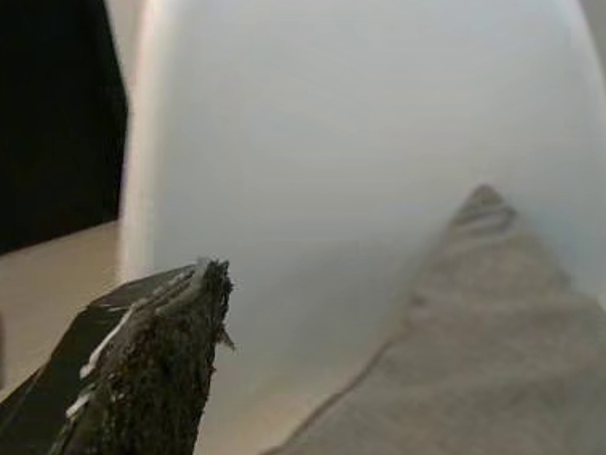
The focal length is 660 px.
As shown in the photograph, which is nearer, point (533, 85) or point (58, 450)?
point (58, 450)

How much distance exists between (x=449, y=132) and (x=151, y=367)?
14.09 inches

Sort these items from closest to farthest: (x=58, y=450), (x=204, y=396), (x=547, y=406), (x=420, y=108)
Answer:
(x=58, y=450), (x=204, y=396), (x=547, y=406), (x=420, y=108)

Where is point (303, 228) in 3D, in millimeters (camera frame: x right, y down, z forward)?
(1, 1, 386)

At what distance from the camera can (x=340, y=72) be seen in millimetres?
375

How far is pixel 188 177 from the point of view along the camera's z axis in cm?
34.4

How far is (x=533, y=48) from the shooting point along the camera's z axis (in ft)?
1.31

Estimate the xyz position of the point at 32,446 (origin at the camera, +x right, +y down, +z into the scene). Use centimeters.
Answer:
(-2.5, 2.1, 6.4)

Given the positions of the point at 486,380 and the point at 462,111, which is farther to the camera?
the point at 462,111

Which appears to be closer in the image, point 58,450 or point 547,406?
point 58,450

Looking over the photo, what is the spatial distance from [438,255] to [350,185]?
79mm

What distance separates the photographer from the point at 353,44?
37.4 cm

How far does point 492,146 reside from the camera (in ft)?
1.38

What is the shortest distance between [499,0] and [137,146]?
234 mm

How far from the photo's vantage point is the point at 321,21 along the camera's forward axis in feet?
1.19

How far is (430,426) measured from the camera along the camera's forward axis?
325 millimetres

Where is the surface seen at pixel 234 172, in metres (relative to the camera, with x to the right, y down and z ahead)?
(-0.036, -0.030, 0.358)

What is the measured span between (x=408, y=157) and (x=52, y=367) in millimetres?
350

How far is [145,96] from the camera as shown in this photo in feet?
1.07

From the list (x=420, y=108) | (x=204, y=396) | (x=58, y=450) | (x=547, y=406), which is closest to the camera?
(x=58, y=450)

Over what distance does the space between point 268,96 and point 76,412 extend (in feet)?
1.00

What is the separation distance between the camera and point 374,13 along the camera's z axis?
37.4 centimetres

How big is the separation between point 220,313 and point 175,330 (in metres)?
0.02
